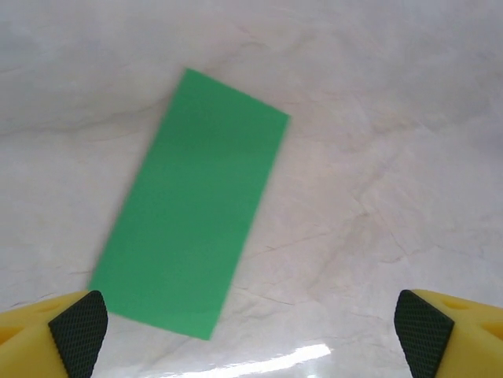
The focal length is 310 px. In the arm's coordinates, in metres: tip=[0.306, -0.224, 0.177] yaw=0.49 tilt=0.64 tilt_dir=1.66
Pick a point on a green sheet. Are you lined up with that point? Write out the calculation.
Green sheet: at (167, 265)
Where the gripper would land if lowered straight down: (192, 258)
Gap right in the picture ≈ -0.020 m
Gap up in the picture ≈ -0.005 m
Picture right, in the arm's axes = (cos(yaw), sin(yaw)) = (cos(0.49), sin(0.49)) = (0.882, 0.471)
Picture up, in the arm's axes = (-sin(yaw), cos(yaw)) = (-0.471, 0.882)
Move = gap right × picture right + gap up × picture up = -0.020 × (0.882, 0.471) + (-0.005) × (-0.471, 0.882) = (-0.015, -0.014) m
New position = tip + move = (0.306, -0.224) + (-0.015, -0.014) = (0.291, -0.238) m
Distance to move = √((-0.015)² + (-0.014)²) = 0.021 m
Lined up (within 0.02 m)? 0.021 ≥ 0.02, so no
